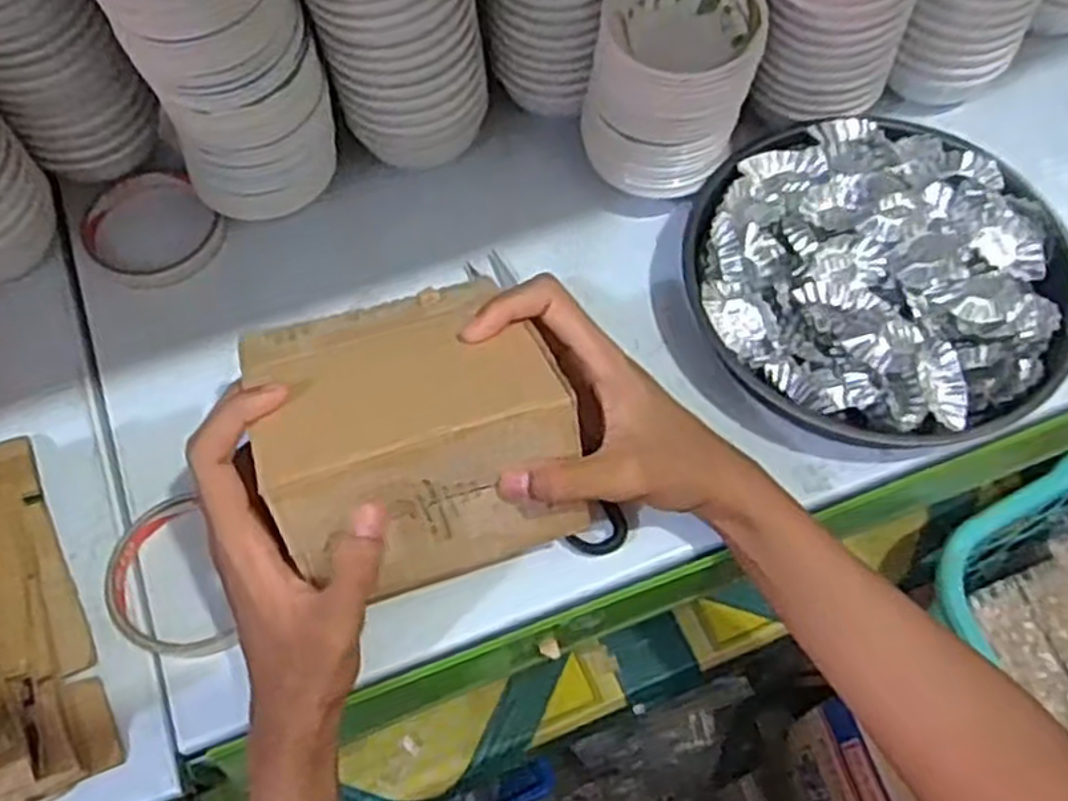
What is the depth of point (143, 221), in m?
0.538
